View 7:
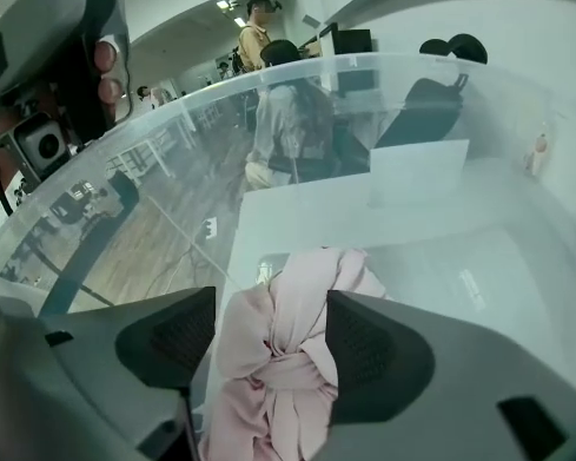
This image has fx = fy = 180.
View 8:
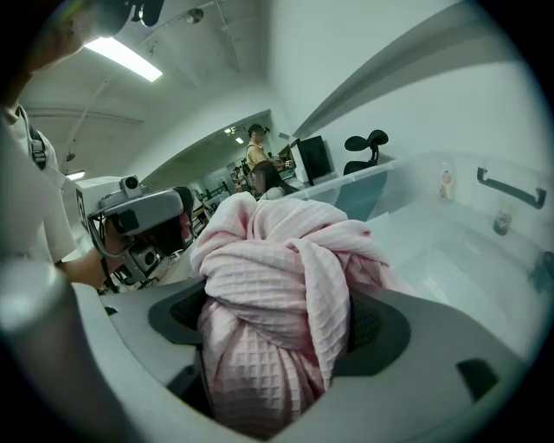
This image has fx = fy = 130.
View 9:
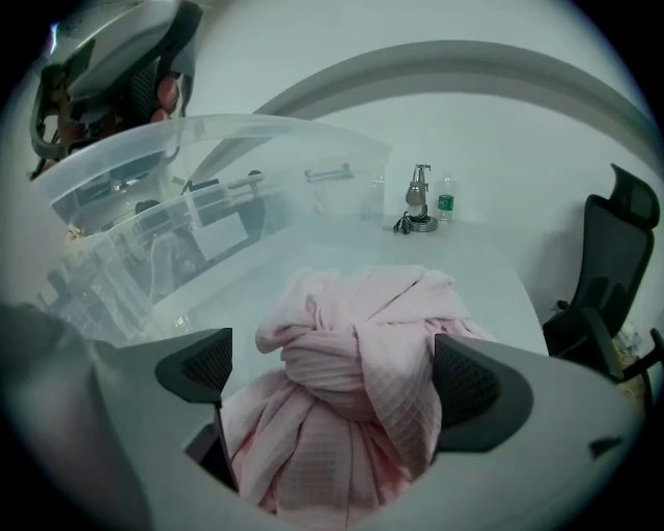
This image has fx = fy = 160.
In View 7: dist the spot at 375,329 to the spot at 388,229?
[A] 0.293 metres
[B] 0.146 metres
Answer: [A] 0.293 metres
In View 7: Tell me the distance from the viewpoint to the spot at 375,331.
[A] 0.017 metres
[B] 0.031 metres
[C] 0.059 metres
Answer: [C] 0.059 metres
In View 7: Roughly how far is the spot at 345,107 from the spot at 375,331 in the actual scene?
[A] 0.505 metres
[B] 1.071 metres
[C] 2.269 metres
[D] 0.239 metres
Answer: [D] 0.239 metres
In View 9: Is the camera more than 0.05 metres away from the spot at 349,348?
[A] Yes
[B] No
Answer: [A] Yes
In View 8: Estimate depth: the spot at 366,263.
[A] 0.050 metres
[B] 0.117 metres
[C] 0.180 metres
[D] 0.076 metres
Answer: [D] 0.076 metres
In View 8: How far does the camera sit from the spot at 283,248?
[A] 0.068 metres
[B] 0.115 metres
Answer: [A] 0.068 metres
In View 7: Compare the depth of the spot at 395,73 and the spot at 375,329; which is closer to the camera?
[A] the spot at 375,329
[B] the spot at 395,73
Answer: [A] the spot at 375,329
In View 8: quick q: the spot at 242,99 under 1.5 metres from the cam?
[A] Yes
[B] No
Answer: [B] No
